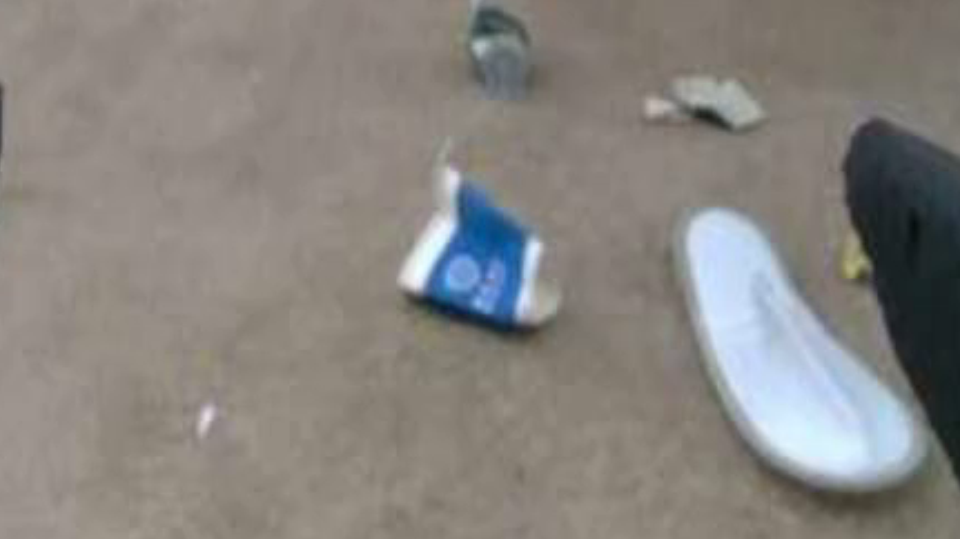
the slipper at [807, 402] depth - 712 millimeters
